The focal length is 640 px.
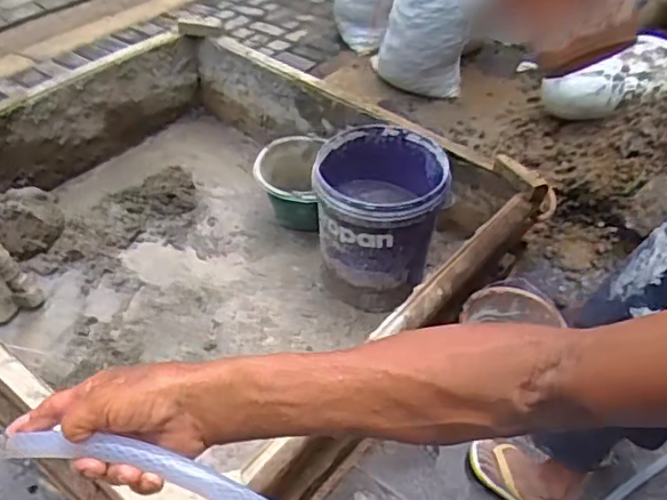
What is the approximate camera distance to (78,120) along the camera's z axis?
6.114ft

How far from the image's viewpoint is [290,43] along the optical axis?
278.6 cm

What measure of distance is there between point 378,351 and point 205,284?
4.300 ft

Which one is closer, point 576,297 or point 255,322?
point 255,322

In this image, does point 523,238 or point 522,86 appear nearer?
point 523,238

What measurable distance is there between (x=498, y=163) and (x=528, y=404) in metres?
1.296

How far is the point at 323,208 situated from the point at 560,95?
986mm

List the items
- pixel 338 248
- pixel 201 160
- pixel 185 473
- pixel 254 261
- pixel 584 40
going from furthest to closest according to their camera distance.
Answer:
pixel 201 160 → pixel 254 261 → pixel 338 248 → pixel 584 40 → pixel 185 473

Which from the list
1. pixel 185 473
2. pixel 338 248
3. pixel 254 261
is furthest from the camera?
pixel 254 261

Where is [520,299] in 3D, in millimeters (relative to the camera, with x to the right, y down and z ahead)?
(454, 126, 1602)

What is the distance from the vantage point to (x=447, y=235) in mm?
1792

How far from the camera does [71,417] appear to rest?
0.405 meters

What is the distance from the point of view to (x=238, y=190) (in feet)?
6.521

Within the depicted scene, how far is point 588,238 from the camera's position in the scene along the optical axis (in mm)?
1937

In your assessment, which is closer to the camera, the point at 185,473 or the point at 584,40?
the point at 185,473

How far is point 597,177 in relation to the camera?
6.408 ft

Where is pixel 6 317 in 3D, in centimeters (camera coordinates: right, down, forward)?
(-80.7, 16.7, 151.9)

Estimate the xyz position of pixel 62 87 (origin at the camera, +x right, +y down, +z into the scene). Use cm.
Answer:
(-75.2, -44.5, 178.4)

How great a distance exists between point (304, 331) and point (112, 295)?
50.4 centimetres

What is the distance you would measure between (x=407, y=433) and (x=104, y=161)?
179.8cm

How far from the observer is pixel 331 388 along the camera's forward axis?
42.2 centimetres

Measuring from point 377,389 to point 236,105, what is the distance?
1.837m

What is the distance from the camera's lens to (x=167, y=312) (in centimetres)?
157.9
